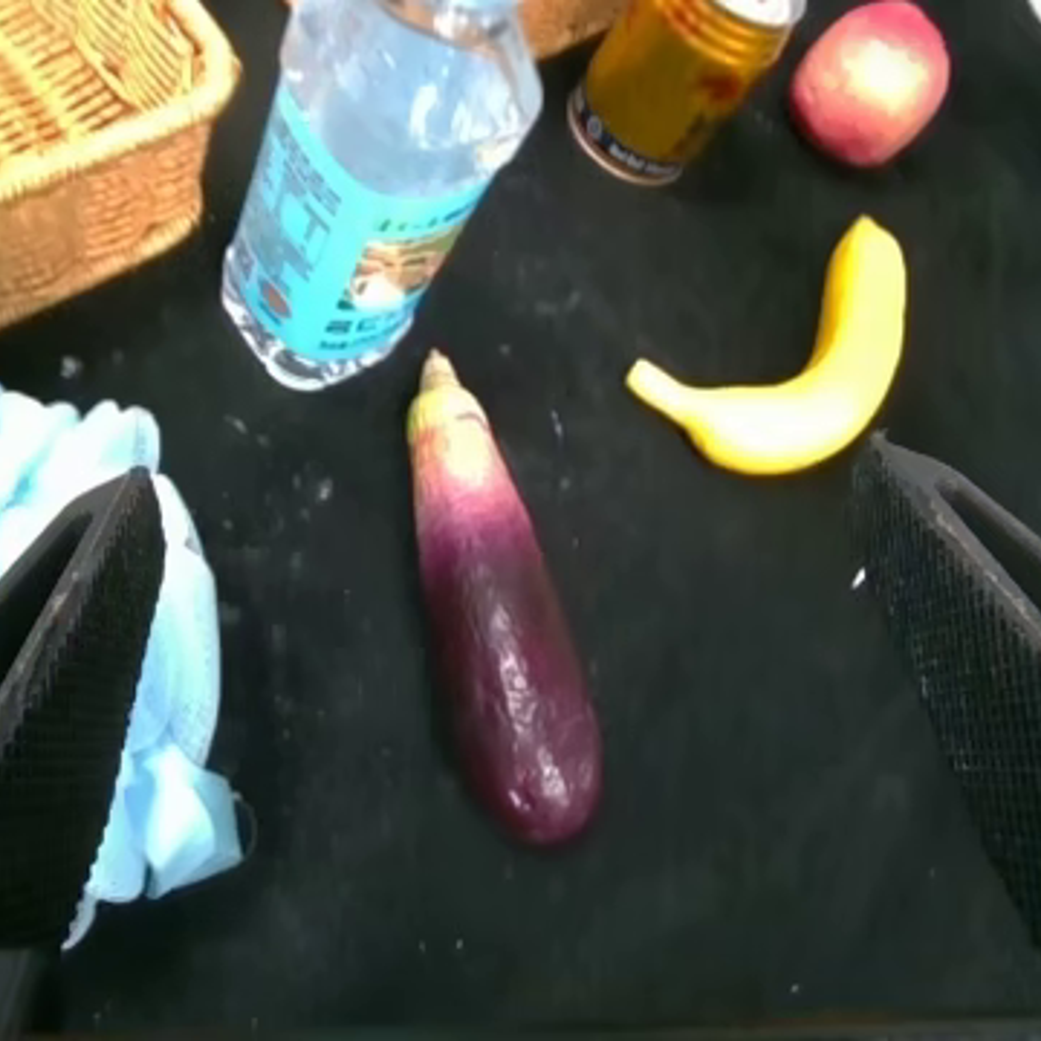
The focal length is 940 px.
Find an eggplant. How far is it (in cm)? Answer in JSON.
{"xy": [521, 718], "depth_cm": 27.2}
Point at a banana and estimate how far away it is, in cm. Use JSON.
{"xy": [759, 429], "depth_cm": 36.8}
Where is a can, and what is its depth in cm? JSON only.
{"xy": [683, 59], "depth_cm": 38.0}
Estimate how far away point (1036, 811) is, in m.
0.09
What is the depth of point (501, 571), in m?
0.29
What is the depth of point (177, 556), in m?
0.20
